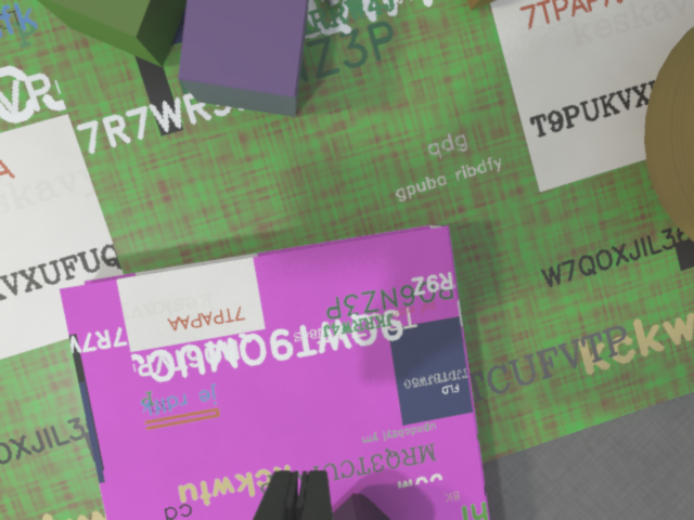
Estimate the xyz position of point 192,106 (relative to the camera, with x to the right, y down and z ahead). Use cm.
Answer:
(-6.0, -6.0, 21.9)

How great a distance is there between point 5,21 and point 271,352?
160 millimetres

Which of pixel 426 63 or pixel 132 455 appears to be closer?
pixel 132 455

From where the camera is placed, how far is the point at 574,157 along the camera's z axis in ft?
0.771

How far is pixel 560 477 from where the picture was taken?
24.7cm

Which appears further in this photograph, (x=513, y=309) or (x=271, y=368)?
(x=513, y=309)

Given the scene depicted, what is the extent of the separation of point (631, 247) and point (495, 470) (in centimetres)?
11.3

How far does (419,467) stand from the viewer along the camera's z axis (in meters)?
0.214

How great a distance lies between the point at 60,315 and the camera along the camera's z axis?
221 mm

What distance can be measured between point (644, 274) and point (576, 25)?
109 millimetres

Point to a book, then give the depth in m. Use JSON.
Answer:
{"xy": [282, 380], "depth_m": 0.206}

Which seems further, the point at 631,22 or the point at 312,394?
the point at 631,22

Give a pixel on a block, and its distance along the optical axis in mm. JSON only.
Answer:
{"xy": [244, 53], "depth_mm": 182}

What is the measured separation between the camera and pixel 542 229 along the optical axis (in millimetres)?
236

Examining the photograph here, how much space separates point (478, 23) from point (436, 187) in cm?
6.8

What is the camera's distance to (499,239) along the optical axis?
0.235 meters

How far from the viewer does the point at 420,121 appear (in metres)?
0.228

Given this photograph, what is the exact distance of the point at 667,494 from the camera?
253 millimetres

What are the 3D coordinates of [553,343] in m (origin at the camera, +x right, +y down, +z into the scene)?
(0.089, 0.036, 0.240)
